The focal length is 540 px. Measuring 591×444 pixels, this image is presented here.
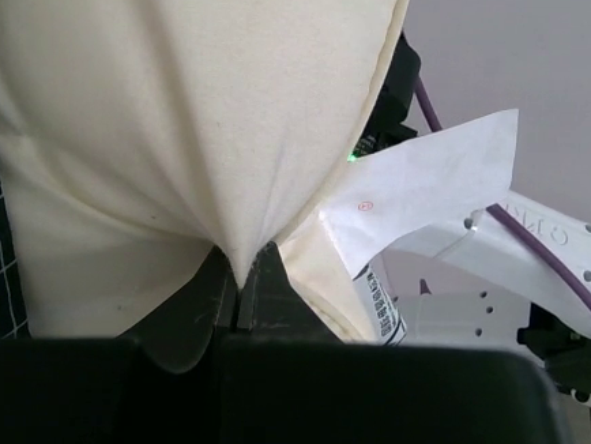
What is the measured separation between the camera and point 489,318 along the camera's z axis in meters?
0.510

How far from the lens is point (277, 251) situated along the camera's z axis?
12.9cm

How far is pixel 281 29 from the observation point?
0.158 m

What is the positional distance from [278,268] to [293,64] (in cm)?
7.3

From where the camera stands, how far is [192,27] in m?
0.154

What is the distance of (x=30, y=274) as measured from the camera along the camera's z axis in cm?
23.0

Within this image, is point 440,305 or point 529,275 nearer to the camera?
point 529,275

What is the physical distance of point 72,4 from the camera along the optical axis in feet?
0.553

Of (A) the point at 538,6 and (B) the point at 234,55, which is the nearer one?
(B) the point at 234,55

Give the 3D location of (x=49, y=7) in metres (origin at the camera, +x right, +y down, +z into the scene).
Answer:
(-0.085, -0.074, 0.175)

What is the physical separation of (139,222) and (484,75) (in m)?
0.641

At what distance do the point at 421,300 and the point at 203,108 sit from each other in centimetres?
46.3

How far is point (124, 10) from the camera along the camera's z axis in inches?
6.29

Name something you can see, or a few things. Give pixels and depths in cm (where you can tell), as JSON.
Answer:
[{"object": "pillow", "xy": [184, 37], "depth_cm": 15.4}, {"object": "white tag", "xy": [429, 180]}]

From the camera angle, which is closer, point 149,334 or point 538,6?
point 149,334

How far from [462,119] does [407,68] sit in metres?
0.517

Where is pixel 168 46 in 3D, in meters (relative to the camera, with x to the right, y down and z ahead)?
(-0.038, -0.053, 0.156)

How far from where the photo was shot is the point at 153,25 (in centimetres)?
15.7
